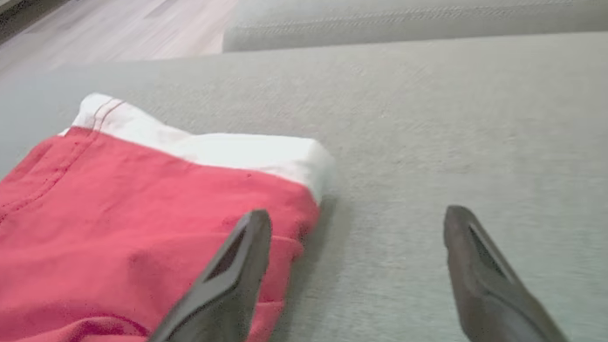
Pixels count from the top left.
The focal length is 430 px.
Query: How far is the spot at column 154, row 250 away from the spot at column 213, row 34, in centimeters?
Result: roughly 152 centimeters
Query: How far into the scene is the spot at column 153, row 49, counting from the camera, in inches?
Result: roughly 63 inches
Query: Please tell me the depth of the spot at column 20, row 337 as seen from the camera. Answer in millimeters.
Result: roughly 158 millimeters
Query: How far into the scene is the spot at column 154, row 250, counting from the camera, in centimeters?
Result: roughly 17 centimeters
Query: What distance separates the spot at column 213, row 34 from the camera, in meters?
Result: roughly 1.58 meters
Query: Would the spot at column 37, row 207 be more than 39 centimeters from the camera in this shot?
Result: nope
